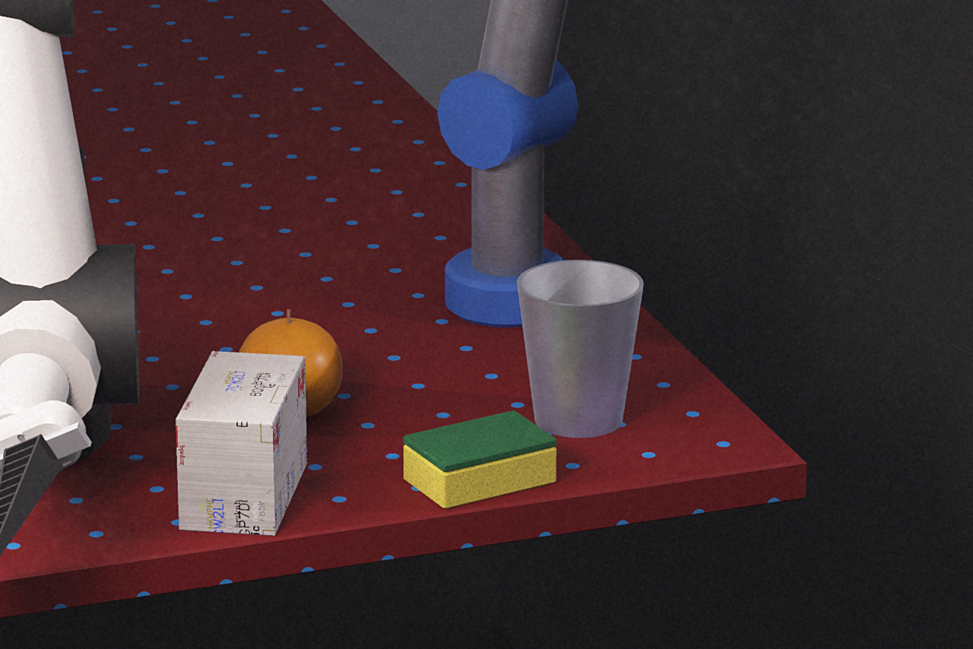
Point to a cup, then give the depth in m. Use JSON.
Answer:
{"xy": [579, 343], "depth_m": 2.683}

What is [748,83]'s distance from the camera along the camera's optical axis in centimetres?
355.8

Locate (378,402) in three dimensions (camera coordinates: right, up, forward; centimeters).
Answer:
(-7.9, -5.6, 278.0)

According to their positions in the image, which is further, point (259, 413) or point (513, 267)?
point (513, 267)

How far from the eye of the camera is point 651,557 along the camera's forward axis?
396.7cm

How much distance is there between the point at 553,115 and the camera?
2880 millimetres

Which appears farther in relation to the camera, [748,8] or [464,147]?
[748,8]

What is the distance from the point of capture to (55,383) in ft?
8.133

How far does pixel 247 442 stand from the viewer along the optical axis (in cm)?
254.5

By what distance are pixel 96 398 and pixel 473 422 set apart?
276mm

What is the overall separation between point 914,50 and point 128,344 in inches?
36.97

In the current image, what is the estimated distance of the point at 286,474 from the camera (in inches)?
102.27

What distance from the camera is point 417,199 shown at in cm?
317.5

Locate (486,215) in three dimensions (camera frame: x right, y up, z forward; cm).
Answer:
(0.0, 8.3, 290.3)

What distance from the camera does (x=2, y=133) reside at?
8.198 ft

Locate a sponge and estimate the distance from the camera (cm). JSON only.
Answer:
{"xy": [480, 459], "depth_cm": 260.7}

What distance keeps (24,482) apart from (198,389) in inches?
9.41

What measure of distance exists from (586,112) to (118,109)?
736 mm

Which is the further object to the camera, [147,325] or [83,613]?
[83,613]
